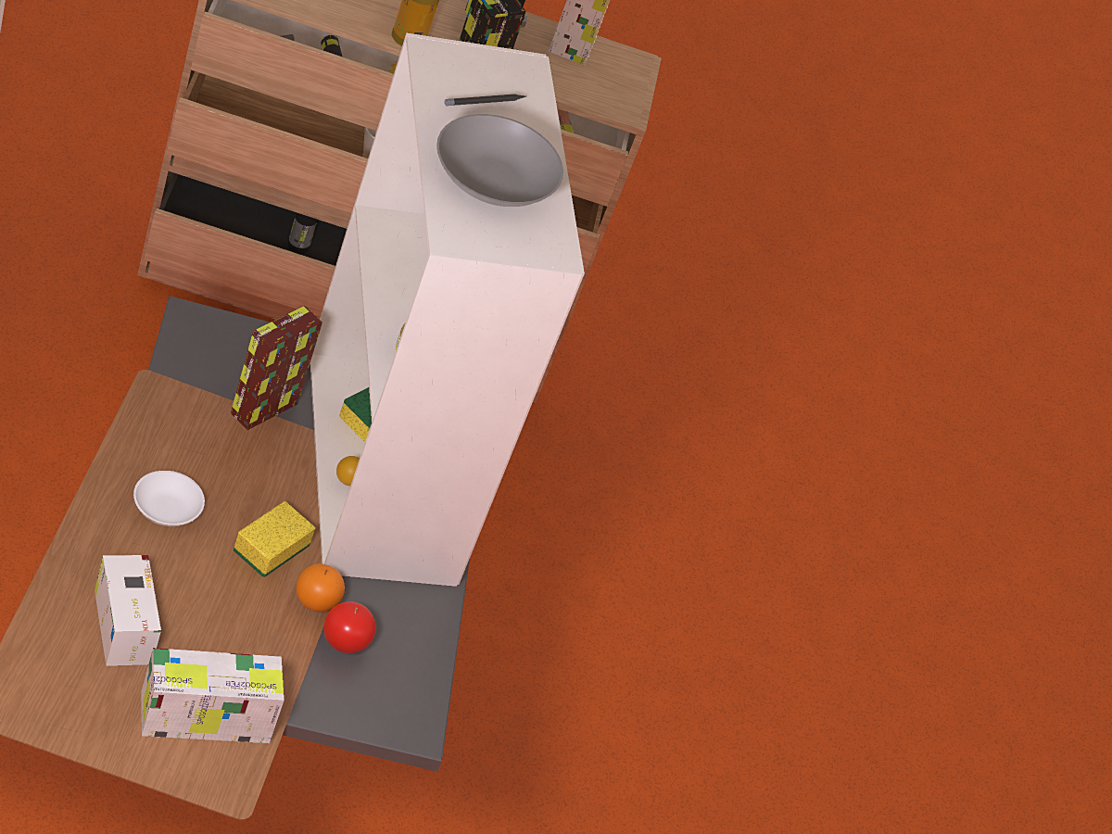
Prompt: Depth reading at pixel (562, 221)?
Response: 10.0 feet, roughly.

Prompt: For this image, determine the depth of the bowl at (499, 160).
Response: 10.1 feet or so.

Prompt: More than 22 feet between the camera and the box at (127, 610)? Yes or no?
Response: No

Prompt: What's the depth to the sponge at (273, 538)?
Response: The sponge at (273, 538) sits about 10.9 feet away.

Prompt: Tell me how far into the scene pixel (723, 462) sits, measured from the camera.
Response: The depth is 16.1 feet.

Prompt: does pixel (239, 669) sit further than 20 feet away from the lens
Yes or no?
Response: No

Prompt: Give the depth of pixel (251, 422) relative to the camera.
Response: 11.5 feet.

Prompt: Which is closest to the camera between pixel (126, 570) and pixel (123, 787)?
Response: Pixel (126, 570), it seems.

